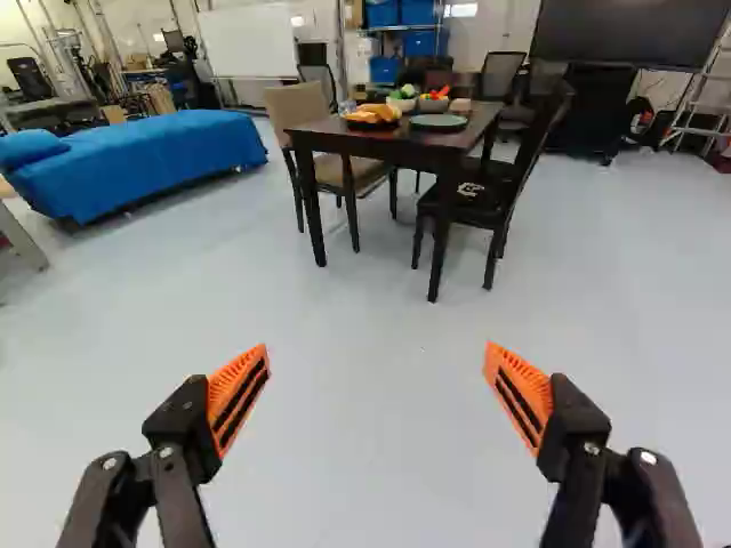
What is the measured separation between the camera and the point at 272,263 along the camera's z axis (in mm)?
1609

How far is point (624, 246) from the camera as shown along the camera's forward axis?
5.659 feet

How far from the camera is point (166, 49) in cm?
523.3

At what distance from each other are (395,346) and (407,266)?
0.560 metres

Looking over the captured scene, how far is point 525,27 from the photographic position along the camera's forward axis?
3.428m

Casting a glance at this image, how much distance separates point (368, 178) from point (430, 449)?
1.364 m

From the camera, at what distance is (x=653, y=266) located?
1559mm

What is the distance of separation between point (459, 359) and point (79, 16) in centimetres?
872.2

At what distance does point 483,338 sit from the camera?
46.27 inches

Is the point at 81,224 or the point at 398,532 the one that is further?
the point at 81,224

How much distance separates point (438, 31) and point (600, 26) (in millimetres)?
1782

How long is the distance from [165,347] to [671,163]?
4.948 m

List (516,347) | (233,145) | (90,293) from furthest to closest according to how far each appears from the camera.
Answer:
(233,145), (90,293), (516,347)

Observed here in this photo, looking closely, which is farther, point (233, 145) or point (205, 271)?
point (233, 145)

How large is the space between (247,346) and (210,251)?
87.4cm

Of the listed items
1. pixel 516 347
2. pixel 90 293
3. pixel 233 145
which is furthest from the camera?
pixel 233 145

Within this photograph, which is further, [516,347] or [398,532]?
[516,347]

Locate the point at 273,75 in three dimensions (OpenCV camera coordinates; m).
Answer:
(-1.657, -3.424, 4.414)

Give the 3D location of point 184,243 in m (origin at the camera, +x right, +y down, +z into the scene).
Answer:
(-1.259, -0.273, 1.791)

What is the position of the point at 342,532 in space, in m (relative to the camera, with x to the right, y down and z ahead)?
(-0.087, 0.660, 0.714)

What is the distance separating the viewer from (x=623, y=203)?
2206 mm

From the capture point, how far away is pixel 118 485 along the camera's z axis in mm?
94

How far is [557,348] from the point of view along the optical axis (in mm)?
1130
